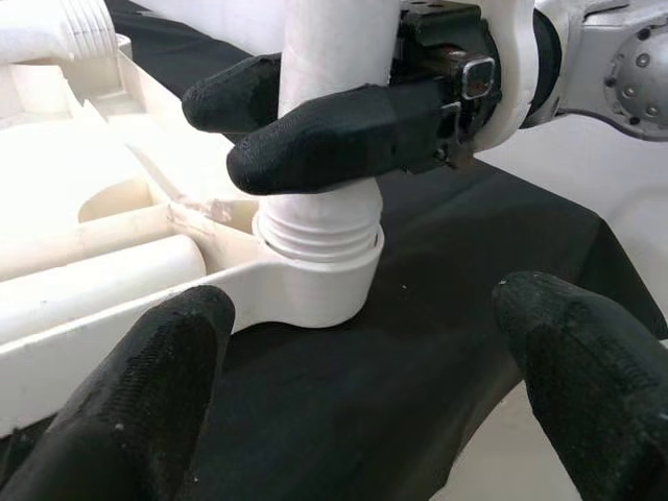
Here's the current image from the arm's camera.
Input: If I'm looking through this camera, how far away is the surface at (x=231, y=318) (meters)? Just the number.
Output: 0.110
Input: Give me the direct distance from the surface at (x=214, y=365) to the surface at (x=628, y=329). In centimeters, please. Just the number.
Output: 7.4
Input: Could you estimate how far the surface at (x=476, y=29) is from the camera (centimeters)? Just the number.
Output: 12.7
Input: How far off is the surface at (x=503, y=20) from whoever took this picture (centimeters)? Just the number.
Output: 12.9
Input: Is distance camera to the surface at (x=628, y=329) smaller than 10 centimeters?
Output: yes
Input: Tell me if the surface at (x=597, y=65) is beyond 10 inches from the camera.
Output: no
